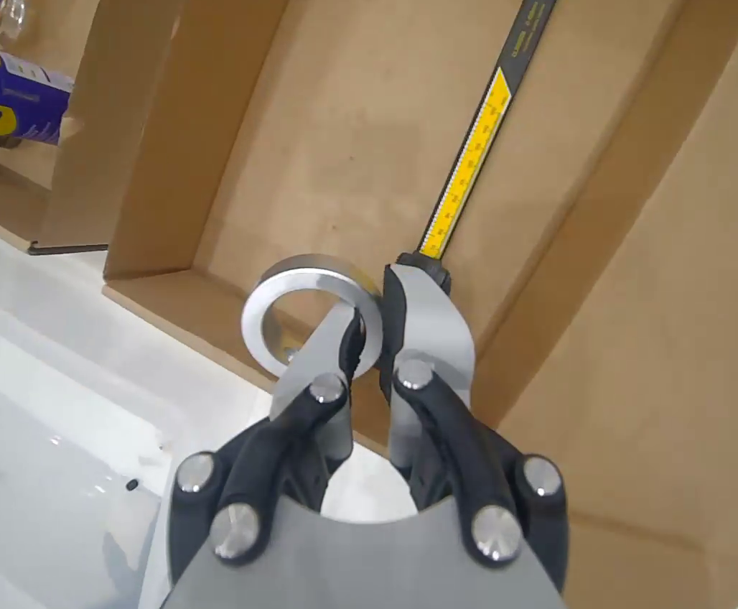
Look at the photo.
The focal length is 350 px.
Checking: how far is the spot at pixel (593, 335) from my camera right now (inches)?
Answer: Looking through the camera, the spot at pixel (593, 335) is about 5.5 in away.
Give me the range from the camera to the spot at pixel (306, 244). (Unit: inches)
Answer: The distance from the camera to the spot at pixel (306, 244) is 8.7 in.
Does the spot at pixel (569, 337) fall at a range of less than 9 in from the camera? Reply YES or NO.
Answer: YES.
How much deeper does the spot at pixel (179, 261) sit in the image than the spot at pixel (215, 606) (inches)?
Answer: From the camera, the spot at pixel (179, 261) is more distant than the spot at pixel (215, 606) by 6.9 in.
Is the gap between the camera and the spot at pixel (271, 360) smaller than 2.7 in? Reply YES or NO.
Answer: NO.
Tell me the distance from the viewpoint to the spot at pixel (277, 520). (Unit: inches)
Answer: Measured from the camera, the spot at pixel (277, 520) is 2.4 in away.
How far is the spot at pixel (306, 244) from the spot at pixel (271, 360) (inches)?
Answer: The vector from the spot at pixel (306, 244) to the spot at pixel (271, 360) has a length of 4.1 in.
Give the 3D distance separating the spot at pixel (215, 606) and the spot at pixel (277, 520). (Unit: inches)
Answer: A straight line from the spot at pixel (215, 606) to the spot at pixel (277, 520) would be 0.6 in long.
